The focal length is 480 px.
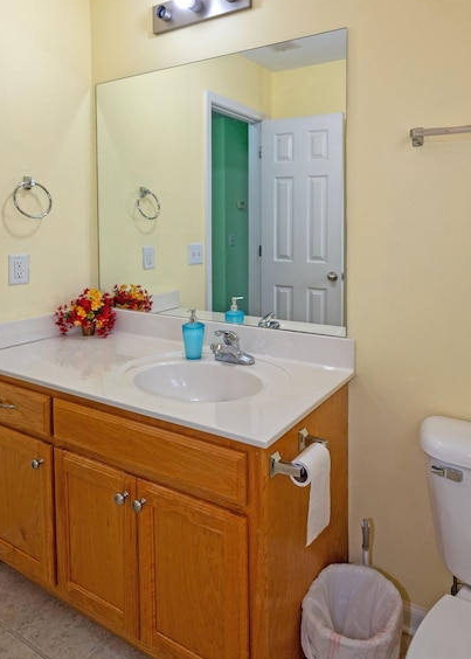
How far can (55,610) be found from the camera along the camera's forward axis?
5.74 ft

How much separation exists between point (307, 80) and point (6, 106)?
1.12 metres

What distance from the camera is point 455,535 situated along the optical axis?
126 cm

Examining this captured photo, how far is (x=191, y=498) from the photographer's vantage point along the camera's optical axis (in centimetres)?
126

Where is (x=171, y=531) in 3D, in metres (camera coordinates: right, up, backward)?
(-0.16, -0.51, -1.31)

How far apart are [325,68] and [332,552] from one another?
1.51 m

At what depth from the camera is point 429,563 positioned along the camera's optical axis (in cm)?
153

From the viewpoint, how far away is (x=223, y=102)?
1.71 metres

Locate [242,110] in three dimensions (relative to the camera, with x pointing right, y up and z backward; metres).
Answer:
(0.03, 0.79, -1.67)

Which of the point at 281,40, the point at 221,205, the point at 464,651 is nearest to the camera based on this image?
the point at 464,651

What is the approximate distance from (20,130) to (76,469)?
126 centimetres

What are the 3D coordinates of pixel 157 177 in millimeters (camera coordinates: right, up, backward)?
(-323, 642, -1971)

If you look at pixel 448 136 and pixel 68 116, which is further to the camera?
pixel 68 116

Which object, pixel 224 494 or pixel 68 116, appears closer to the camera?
pixel 224 494

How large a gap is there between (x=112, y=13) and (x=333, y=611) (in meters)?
2.35

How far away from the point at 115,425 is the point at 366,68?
4.21 feet

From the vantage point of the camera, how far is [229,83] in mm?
1679

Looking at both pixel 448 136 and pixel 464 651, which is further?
pixel 448 136

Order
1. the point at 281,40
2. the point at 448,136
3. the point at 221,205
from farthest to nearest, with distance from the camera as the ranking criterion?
the point at 221,205, the point at 281,40, the point at 448,136

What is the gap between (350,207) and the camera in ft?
4.86

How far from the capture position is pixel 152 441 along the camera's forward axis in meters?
1.30

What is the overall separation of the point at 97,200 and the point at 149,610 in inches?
61.9

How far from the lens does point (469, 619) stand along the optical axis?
3.64 feet
